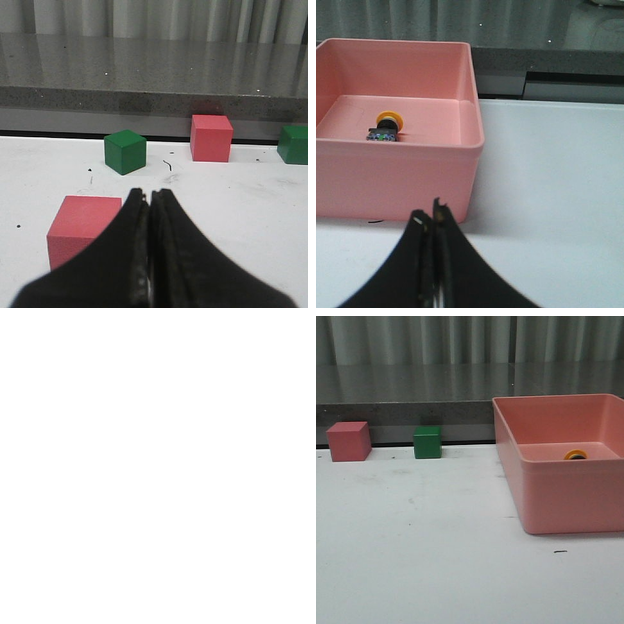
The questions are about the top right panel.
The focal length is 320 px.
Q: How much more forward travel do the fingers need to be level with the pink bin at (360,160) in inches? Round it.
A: The axial distance from the jaws to the pink bin at (360,160) is 6 in.
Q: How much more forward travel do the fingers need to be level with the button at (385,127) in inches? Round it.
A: The axial distance from the jaws to the button at (385,127) is 12 in.
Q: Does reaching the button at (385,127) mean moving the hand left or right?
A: The side of the gripper that the button at (385,127) is on is the left.
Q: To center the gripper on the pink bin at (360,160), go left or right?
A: The pink bin at (360,160) lies to the gripper's left.
